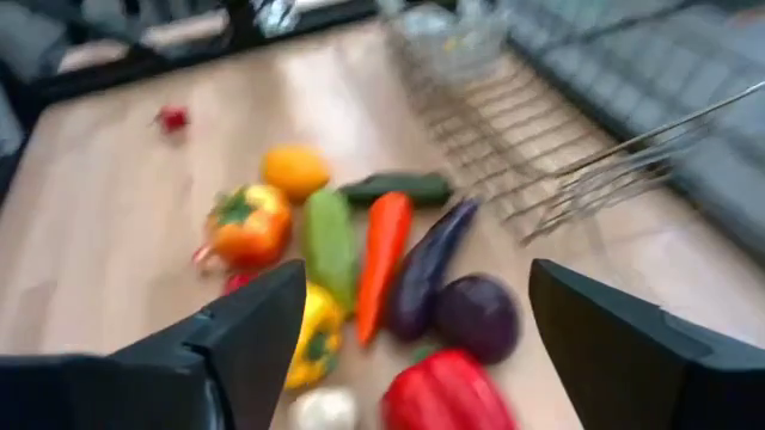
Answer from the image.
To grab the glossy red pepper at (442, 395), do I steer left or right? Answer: Right.
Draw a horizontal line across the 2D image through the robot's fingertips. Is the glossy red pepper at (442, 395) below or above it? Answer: Below.
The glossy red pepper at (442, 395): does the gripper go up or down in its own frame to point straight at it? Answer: Down.
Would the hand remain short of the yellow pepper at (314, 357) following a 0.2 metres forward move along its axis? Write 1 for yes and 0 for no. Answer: 0
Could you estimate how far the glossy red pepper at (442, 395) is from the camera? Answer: 0.237 metres.
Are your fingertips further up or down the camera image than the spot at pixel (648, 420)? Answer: Up.
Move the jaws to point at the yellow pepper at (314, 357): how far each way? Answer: 0.063 metres left, then 0.147 metres down.
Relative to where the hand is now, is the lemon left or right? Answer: Left.
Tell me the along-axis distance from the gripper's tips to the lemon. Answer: 0.324 metres.
